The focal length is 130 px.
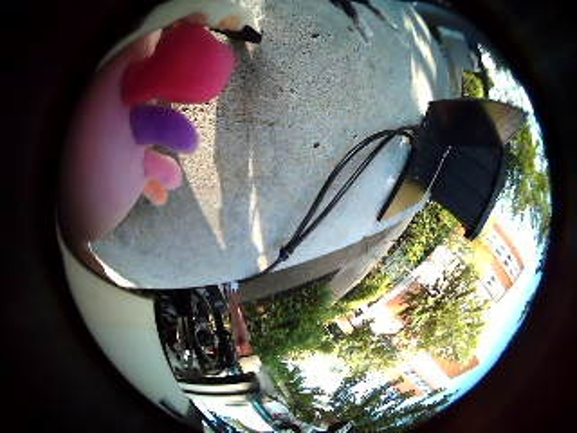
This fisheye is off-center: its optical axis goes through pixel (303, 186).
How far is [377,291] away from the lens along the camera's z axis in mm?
3938

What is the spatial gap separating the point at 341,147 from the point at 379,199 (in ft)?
0.501

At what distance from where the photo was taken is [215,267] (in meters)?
0.129

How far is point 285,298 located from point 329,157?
200.1 centimetres

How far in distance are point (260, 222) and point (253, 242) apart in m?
0.028

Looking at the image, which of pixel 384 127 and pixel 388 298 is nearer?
pixel 384 127

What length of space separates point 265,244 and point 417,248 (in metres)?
4.508

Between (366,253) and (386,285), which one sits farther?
(386,285)

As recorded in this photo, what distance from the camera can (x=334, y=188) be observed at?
0.472 feet

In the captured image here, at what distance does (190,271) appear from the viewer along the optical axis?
115 millimetres

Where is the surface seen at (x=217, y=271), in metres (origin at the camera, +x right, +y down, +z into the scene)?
(-0.099, 0.085, 0.134)

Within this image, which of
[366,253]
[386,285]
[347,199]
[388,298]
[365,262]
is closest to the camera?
[347,199]

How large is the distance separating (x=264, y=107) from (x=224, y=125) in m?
0.026

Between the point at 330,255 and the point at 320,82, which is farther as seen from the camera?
the point at 330,255

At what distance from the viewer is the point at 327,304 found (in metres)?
1.594

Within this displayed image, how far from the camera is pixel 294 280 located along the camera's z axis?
4.658 feet

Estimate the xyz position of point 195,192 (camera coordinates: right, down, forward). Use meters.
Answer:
(-0.072, -0.005, 0.079)

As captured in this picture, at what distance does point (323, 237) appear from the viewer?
0.200 meters

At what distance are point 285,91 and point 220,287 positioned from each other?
727 mm

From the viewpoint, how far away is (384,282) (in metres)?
3.705

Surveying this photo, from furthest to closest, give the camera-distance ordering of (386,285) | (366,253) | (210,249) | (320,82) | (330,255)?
(386,285) → (366,253) → (330,255) → (210,249) → (320,82)

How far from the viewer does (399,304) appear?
3827 mm

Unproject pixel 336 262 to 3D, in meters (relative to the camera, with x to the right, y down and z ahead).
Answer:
(0.468, 0.823, 1.672)
